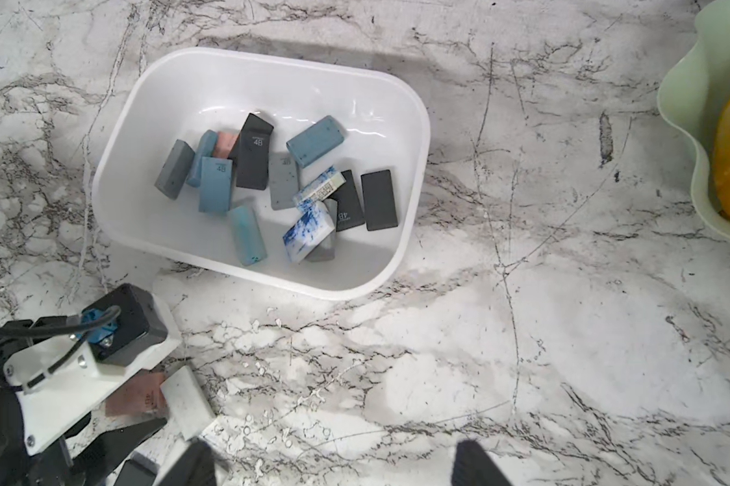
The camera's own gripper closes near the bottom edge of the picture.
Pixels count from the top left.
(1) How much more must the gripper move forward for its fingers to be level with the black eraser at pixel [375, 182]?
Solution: 27.6 centimetres
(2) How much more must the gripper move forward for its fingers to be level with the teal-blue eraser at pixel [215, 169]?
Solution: 28.8 centimetres
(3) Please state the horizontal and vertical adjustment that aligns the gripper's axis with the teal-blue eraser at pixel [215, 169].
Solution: 10.5 centimetres left; 3.9 centimetres down
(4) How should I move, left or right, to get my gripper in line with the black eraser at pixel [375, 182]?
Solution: right
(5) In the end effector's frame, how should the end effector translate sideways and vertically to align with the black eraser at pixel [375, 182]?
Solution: 3.0 centimetres right; 4.5 centimetres down
